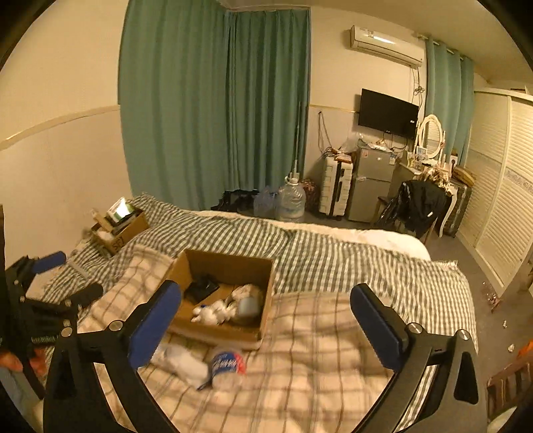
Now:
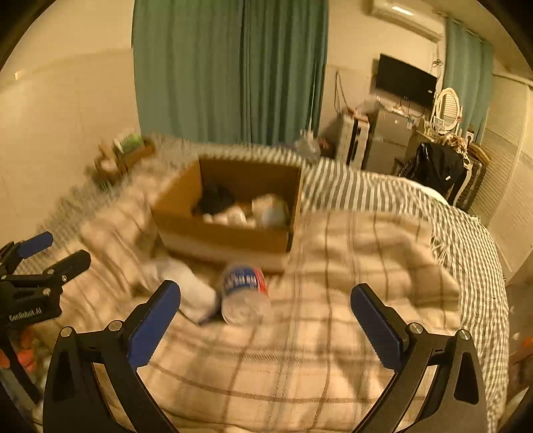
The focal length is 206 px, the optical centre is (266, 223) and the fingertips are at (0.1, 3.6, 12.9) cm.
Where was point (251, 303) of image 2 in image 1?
[233, 378]
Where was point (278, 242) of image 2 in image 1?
[251, 336]
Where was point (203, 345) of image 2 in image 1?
[201, 405]
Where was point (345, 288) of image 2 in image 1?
[305, 363]
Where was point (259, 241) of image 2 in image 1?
[238, 335]
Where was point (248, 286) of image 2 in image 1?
[229, 369]
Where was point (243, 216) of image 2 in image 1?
[225, 307]
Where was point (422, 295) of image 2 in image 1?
[369, 368]
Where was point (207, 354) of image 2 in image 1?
[204, 411]
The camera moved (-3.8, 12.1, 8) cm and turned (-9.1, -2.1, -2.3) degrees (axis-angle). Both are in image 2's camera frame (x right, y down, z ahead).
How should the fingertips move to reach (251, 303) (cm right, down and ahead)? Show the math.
In image 1: (233, 378)
Lens distortion: too large to triangulate
Depth ≈ 23.4 cm
Right of the camera ≈ -1.8 cm
Down from the camera ≈ 9.6 cm
From the fingertips = (right, down, depth) − fingertips = (-1.8, 9.6, 23.4) − (0.1, 3.6, 12.9) = (-1.9, 6.0, 10.5) cm
Would closing now pinch that exact spot? no
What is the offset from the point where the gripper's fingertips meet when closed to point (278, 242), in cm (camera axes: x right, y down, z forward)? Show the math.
In image 1: (251, 336)
Lens distortion: too large to triangulate
Depth ≈ 27.0 cm
Right of the camera = (x − centre x) × depth / focal length = (278 − 266) × 27.0 / 206 = 1.6 cm
Down from the camera = (y − centre y) × depth / focal length = (242 − 223) × 27.0 / 206 = 2.5 cm
From the fingertips = (right, down, depth) − fingertips = (1.6, 2.5, 27.0) − (0.1, 3.6, 12.9) = (1.5, -1.1, 14.1) cm
Would closing now pinch that exact spot? no
